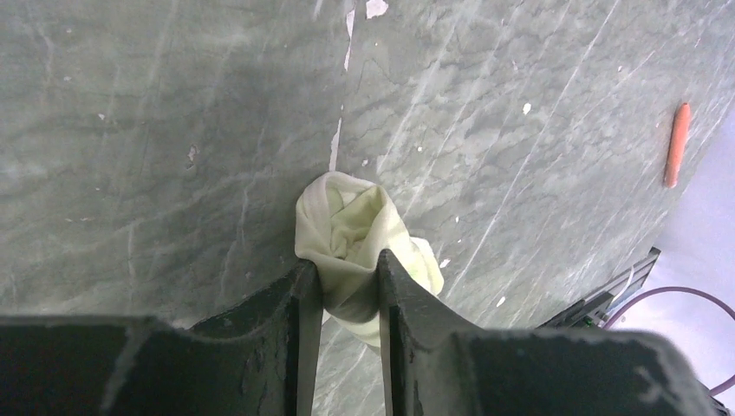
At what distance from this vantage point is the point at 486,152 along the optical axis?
19.2 cm

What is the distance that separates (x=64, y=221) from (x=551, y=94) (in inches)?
8.69

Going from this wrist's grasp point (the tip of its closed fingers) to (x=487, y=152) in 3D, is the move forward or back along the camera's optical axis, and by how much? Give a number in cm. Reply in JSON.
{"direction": "forward", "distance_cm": 4.4}

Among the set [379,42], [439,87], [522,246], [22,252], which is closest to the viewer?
[22,252]

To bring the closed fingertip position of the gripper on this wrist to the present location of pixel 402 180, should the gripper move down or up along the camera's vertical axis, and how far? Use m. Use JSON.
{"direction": "up", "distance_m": 0.030}

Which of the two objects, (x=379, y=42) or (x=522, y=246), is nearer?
(x=379, y=42)

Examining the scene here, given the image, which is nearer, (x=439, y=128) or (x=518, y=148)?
(x=439, y=128)

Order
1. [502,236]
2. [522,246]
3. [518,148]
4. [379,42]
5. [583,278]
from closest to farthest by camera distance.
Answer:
1. [379,42]
2. [518,148]
3. [502,236]
4. [522,246]
5. [583,278]

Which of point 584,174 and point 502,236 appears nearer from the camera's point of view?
point 502,236

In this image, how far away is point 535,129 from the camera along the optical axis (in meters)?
0.21

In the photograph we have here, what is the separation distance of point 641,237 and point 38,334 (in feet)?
1.99

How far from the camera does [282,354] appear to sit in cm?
7.3

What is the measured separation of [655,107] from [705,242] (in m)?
0.39

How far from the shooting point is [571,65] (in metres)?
0.20

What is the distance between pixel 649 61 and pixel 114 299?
343 millimetres

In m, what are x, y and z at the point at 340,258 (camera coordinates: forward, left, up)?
(0.140, 0.010, -0.018)

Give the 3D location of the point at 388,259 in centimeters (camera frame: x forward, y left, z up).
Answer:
(12.6, -0.7, -1.6)

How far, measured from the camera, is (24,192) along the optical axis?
8.7 centimetres

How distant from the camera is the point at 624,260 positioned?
1.622ft

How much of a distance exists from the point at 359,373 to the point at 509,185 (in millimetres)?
140

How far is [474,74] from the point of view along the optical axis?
16.1 cm

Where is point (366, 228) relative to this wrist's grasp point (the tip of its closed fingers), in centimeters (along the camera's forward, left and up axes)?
(-0.3, -0.6, 1.0)

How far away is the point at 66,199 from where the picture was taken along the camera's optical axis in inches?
3.66

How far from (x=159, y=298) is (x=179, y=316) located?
0.44 inches

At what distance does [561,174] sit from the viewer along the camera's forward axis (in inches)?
10.11

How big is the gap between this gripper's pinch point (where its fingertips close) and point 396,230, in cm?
2.0

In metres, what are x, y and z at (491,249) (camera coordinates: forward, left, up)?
(0.243, -0.081, -0.025)
